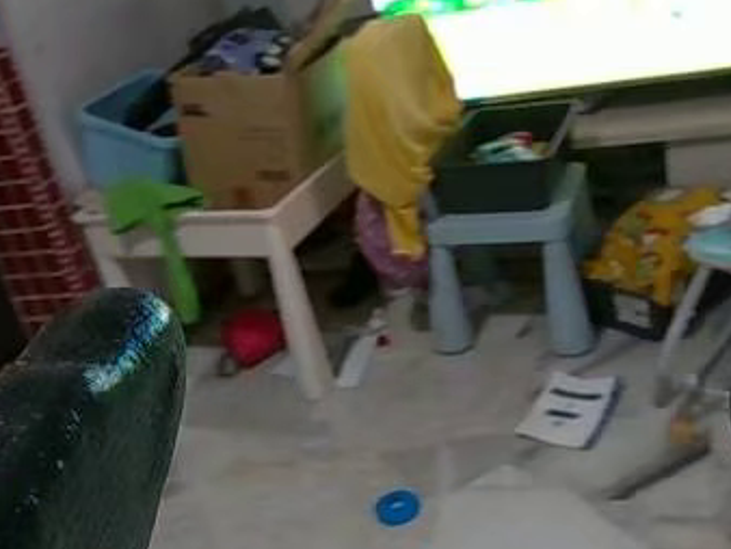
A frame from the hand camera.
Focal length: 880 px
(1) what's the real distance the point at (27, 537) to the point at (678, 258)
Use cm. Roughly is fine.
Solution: 158 cm.
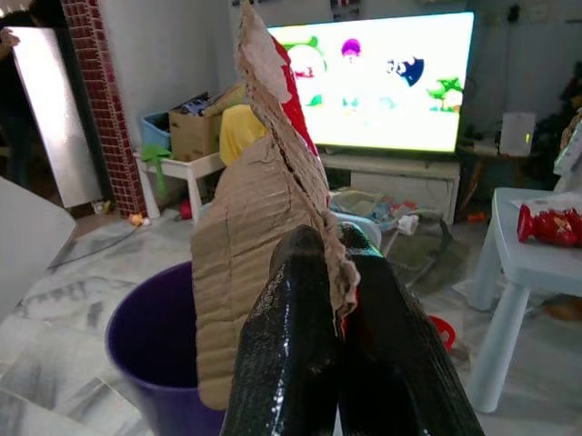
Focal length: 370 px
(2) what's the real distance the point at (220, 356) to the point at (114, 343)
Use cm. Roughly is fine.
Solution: 40 cm.
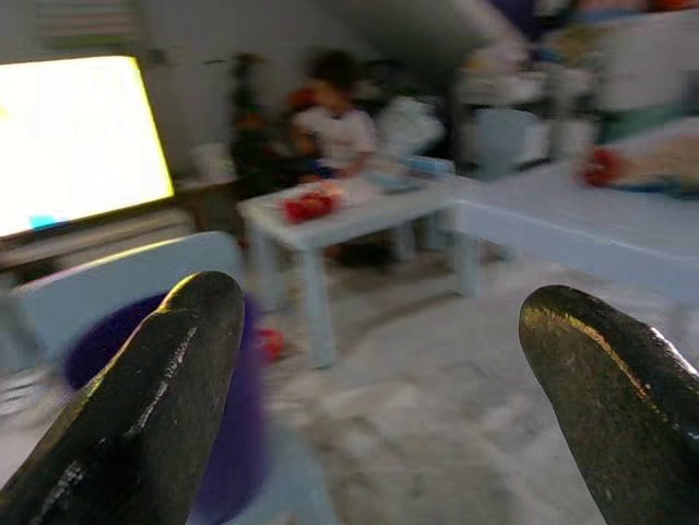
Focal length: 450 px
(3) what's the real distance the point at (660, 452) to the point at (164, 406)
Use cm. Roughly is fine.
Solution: 7 cm.
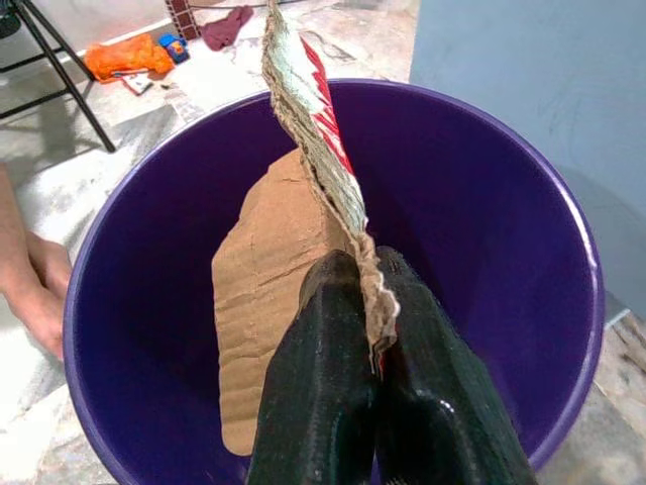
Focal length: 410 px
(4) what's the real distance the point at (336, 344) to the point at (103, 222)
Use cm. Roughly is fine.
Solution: 23 cm.
